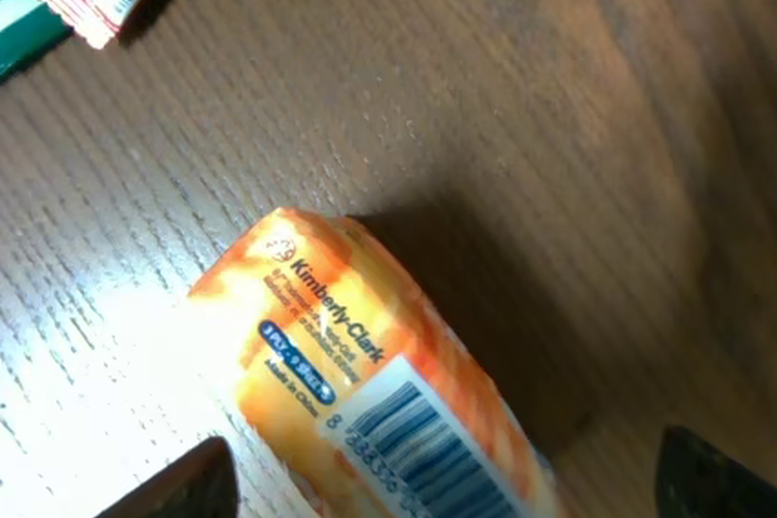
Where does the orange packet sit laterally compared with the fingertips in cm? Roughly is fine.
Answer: left: 1
